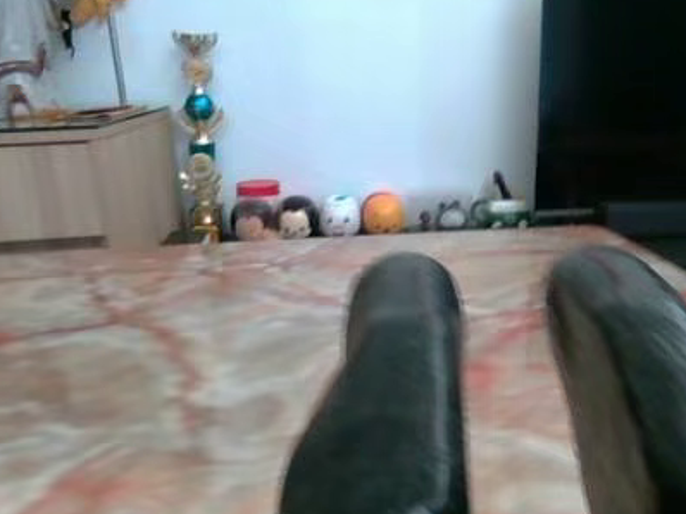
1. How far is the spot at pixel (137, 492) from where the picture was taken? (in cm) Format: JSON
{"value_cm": 43.0}
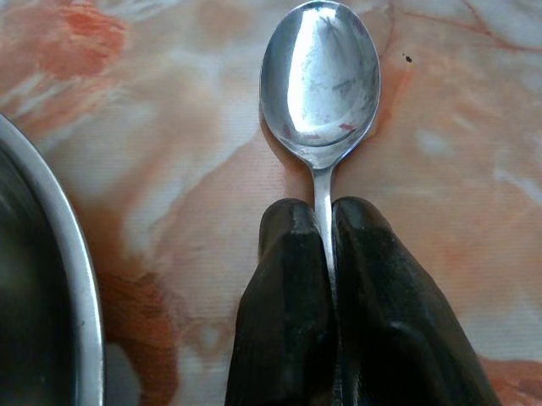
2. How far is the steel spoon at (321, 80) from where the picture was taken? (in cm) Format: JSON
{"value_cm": 11.9}
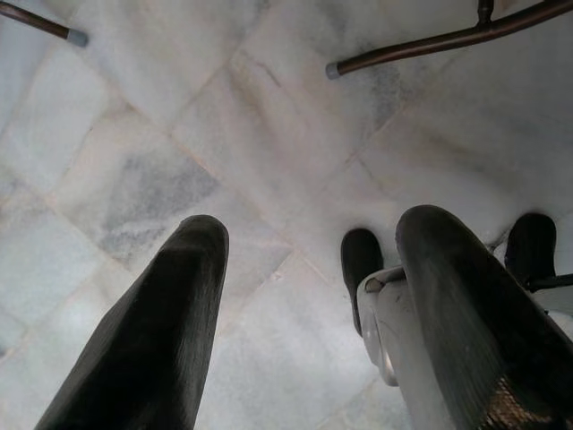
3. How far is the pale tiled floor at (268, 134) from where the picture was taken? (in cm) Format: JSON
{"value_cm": 63.2}
